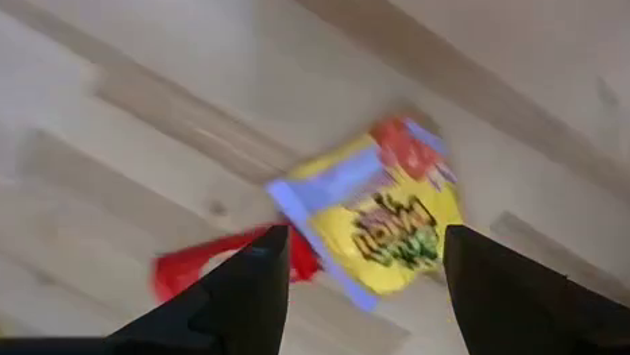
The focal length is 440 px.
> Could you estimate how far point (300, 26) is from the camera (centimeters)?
It's about 17.5 centimeters away.
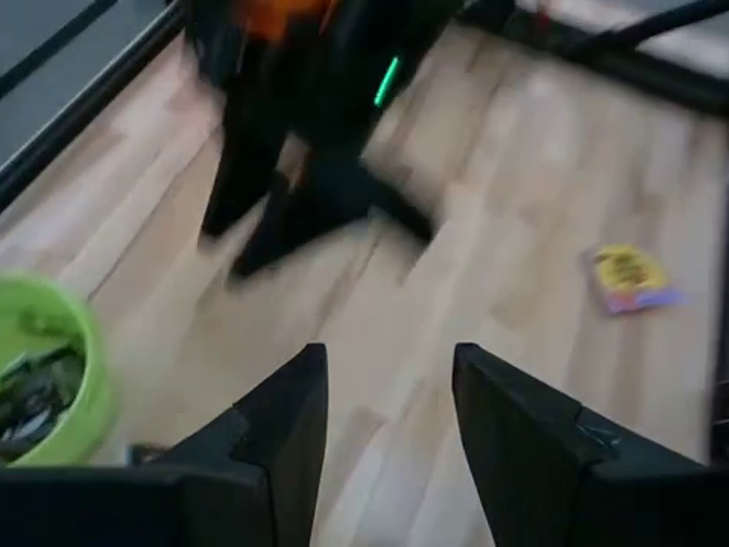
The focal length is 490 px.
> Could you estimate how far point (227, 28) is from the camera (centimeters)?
It's about 21.4 centimeters away.
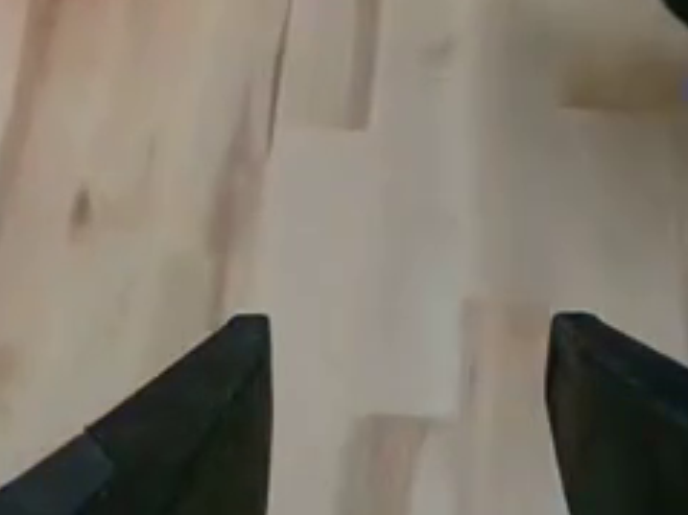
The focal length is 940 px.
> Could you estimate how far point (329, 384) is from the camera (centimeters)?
It's about 37.7 centimeters away.
